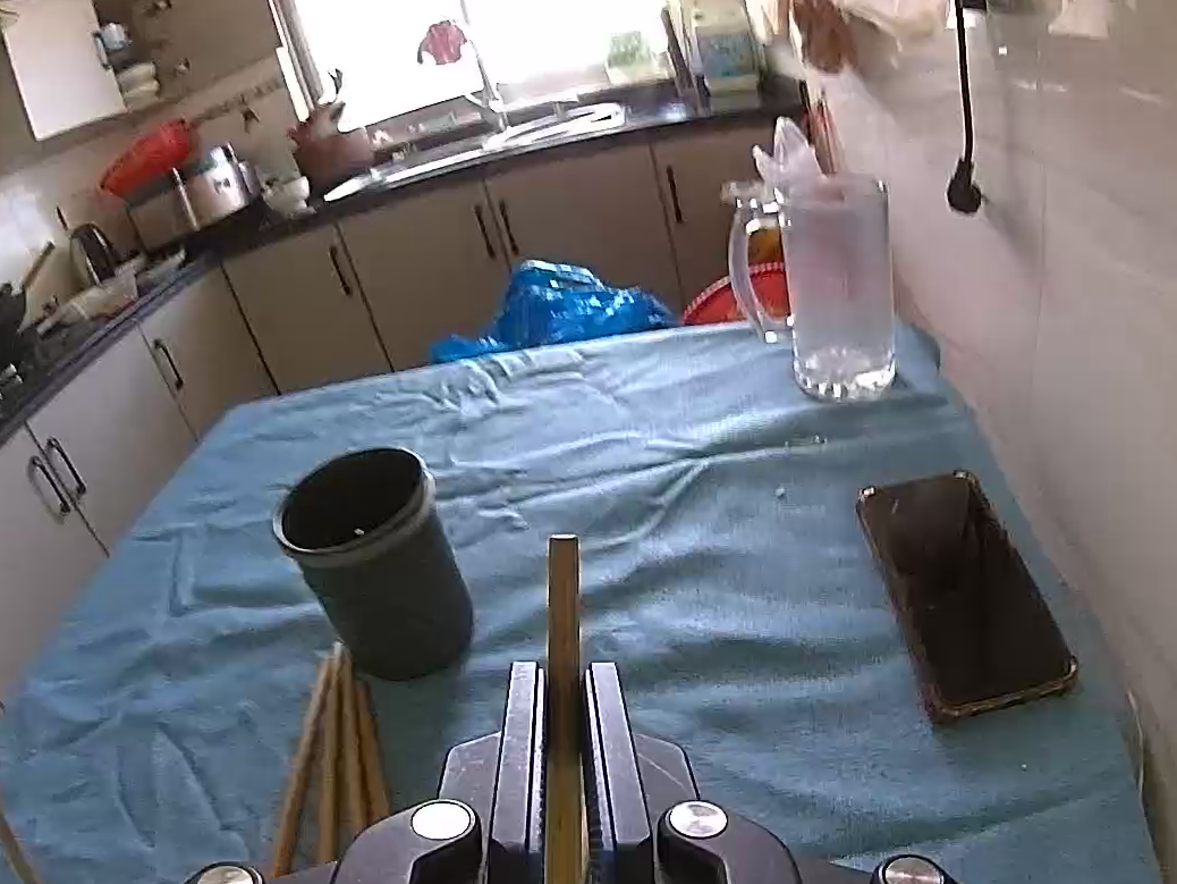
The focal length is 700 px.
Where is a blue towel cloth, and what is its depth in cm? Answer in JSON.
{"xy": [138, 759], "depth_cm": 34.9}
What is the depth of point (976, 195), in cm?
53.4
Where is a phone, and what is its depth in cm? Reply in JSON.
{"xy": [982, 637], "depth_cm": 28.3}
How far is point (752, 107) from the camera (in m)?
1.258
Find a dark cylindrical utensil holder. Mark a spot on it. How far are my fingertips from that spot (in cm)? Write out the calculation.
Where the fingertips would meet: at (556, 693), depth ≈ 12.9 cm
Dark cylindrical utensil holder: at (390, 611), depth ≈ 33.4 cm
Ahead = object depth - fingertip depth = 33.4 - 12.9 = 20.5 cm
Right of the fingertips ≈ -8.0 cm
Down from the fingertips ≈ 1.7 cm
Straight-line distance = √(ahead² + right² + down²) = √(20.5² + (-8.0)² + 1.7²) = 22.1 cm
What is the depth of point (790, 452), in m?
0.442
